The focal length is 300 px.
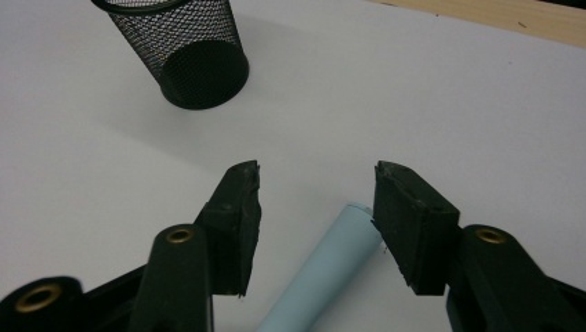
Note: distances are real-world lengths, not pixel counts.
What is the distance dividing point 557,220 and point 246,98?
0.243m

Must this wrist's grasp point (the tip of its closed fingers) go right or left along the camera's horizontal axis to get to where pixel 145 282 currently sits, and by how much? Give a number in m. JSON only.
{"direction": "left", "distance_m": 0.035}

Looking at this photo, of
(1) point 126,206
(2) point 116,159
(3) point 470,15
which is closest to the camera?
(1) point 126,206

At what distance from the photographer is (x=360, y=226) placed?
0.173 metres

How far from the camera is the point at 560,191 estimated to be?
204 mm

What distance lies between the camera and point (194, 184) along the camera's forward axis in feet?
0.743

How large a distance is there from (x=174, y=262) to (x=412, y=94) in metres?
0.243

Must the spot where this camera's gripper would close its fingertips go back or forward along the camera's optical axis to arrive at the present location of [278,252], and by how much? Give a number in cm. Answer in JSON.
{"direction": "forward", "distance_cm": 8.6}

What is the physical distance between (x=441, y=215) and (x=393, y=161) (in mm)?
161

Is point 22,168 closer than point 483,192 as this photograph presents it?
No

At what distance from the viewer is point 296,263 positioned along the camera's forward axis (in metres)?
0.194

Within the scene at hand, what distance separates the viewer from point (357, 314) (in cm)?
17.8

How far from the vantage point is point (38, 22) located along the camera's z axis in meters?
0.338

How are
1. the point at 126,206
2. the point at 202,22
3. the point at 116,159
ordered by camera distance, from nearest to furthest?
the point at 202,22 < the point at 126,206 < the point at 116,159

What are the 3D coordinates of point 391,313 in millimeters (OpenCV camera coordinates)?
(59, 87, 177)

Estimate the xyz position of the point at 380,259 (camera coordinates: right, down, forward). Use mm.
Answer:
(56, 60, 192)

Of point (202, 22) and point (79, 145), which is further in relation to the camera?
point (79, 145)

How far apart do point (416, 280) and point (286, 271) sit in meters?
0.128

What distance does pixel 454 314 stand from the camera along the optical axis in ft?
0.220

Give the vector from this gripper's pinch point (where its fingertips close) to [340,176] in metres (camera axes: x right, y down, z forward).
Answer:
(0.027, 0.001, 0.109)

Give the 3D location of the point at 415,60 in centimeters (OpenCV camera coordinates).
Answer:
(11.1, -9.5, 27.0)

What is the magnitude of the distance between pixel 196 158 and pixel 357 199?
0.127m

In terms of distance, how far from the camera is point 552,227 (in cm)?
19.3

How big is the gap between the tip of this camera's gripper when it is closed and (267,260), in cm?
10.4

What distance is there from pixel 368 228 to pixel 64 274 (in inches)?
8.16

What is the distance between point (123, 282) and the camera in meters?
0.065

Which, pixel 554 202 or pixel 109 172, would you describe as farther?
pixel 109 172
